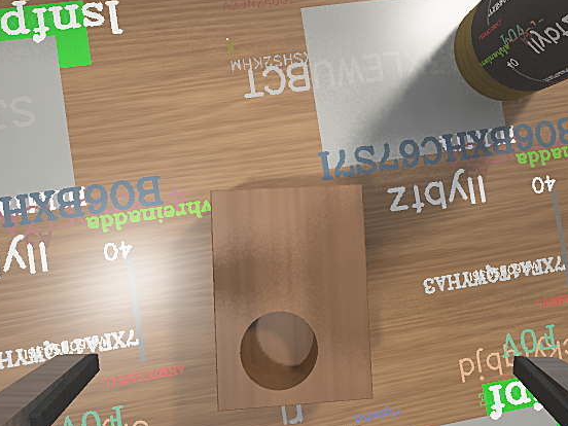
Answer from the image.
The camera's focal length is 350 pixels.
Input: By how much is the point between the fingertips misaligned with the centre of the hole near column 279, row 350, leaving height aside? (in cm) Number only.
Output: 1.7
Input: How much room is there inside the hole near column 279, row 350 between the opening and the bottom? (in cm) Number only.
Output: 1.4
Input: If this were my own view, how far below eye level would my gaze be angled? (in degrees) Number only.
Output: 87
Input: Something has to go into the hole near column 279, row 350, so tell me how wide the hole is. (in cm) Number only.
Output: 2.9
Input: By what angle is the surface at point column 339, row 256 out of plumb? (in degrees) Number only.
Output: 90
